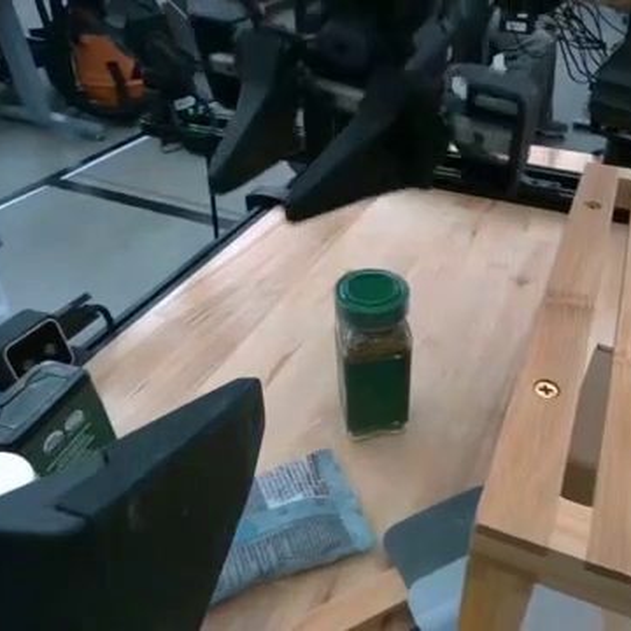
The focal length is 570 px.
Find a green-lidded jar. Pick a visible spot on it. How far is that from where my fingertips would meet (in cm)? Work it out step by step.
Where the fingertips would meet: at (456, 412), depth ≈ 10.9 cm
Green-lidded jar: at (372, 290), depth ≈ 33.2 cm
Ahead = object depth - fingertip depth = 33.2 - 10.9 = 22.3 cm
Right of the fingertips ≈ -2.7 cm
Down from the fingertips ≈ -3.3 cm
Straight-line distance = √(ahead² + right² + down²) = √(22.3² + (-2.7)² + (-3.3)²) = 22.7 cm
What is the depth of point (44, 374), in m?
0.307
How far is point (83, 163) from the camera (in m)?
2.438
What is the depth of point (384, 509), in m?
0.339
